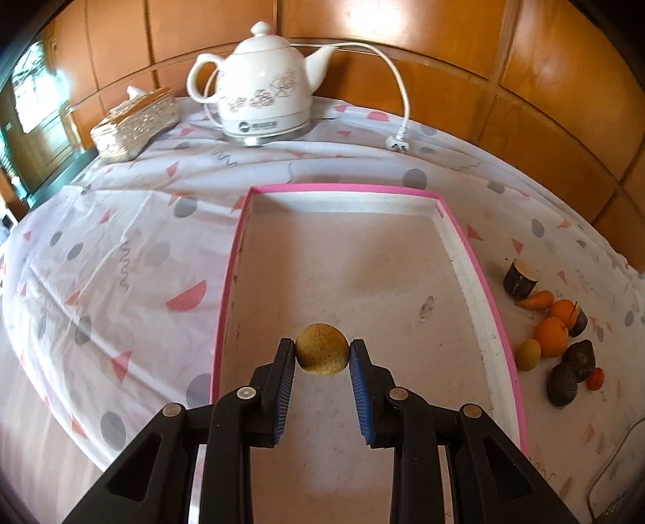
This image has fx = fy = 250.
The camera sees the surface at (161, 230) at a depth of 0.220 metres.
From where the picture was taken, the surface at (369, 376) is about 0.082 metres away.
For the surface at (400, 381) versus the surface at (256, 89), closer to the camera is the surface at (400, 381).
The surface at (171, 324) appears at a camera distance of 0.165 metres.
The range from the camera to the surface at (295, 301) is 0.179 metres.
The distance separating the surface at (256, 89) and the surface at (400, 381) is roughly 0.363 metres.
